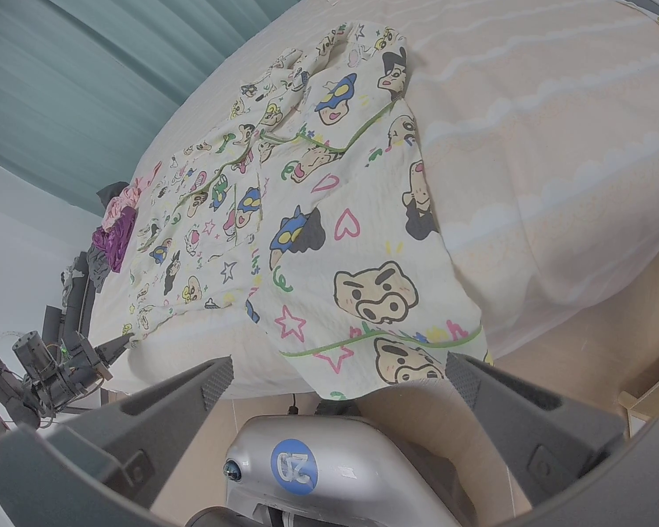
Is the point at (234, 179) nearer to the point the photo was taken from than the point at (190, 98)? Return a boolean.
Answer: true
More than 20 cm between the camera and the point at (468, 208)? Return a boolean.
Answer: false
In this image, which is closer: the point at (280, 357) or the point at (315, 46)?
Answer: the point at (280, 357)
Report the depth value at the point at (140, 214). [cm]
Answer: 60.1 cm
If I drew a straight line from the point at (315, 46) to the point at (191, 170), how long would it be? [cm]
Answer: 33.7 cm
